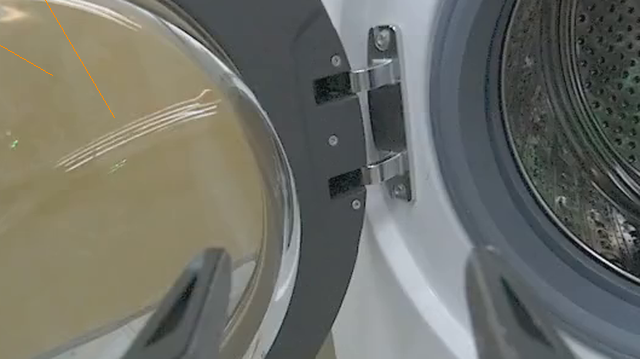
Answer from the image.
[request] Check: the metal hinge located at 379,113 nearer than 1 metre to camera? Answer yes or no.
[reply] yes
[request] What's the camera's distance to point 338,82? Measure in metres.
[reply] about 0.455 metres
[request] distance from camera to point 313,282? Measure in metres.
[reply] about 0.475 metres
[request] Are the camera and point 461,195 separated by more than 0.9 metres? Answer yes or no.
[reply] no
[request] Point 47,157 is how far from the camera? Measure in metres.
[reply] about 0.370 metres
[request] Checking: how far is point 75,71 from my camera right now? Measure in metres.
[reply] about 0.369 metres
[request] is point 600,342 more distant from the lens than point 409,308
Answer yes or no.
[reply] no
